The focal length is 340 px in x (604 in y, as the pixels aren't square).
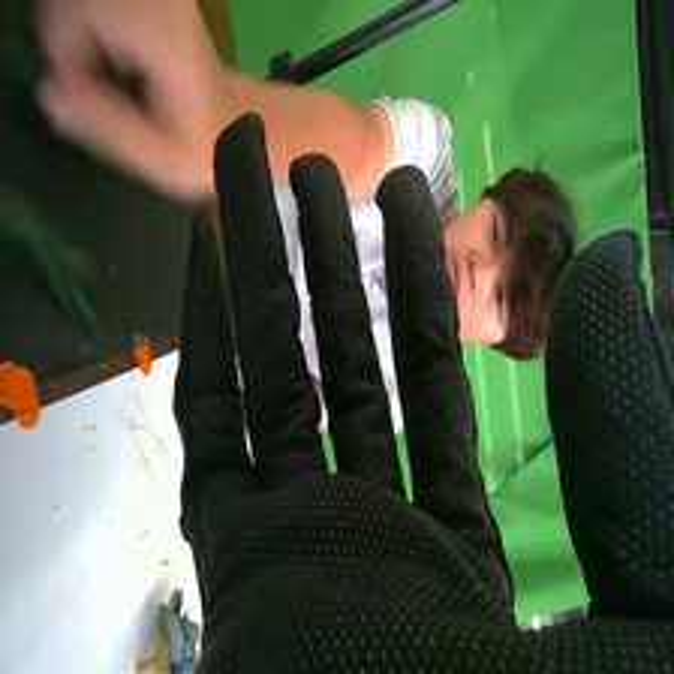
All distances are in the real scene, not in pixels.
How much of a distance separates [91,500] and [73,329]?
0.187 feet

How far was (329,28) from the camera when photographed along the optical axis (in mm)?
978

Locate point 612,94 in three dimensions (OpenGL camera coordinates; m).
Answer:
(0.901, 0.447, -1.117)

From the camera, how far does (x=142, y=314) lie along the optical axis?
0.248 m

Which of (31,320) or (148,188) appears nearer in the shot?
(31,320)

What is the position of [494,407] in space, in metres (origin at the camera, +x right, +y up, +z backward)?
(0.578, -0.154, -1.266)

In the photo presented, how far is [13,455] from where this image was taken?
16.0cm

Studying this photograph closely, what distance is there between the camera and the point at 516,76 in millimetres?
1140

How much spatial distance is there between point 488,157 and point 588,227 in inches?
14.31

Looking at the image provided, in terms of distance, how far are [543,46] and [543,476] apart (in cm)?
88.3

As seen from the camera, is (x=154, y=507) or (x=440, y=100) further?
(x=440, y=100)

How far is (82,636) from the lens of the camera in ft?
0.584

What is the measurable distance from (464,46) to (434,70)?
0.108m

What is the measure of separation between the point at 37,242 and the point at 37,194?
0.016m

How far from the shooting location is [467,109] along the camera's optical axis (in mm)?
1167

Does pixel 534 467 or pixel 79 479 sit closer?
pixel 79 479

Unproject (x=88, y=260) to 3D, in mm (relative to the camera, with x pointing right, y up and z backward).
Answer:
(-158, 26, -211)

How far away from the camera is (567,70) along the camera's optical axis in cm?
112.2

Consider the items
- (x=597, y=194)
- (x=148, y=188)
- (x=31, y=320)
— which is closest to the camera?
(x=31, y=320)

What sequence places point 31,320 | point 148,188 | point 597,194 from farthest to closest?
point 597,194 > point 148,188 > point 31,320

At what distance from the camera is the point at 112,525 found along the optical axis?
0.203 metres

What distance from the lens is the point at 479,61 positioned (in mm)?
1146

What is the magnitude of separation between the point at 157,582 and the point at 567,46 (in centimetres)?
139.3
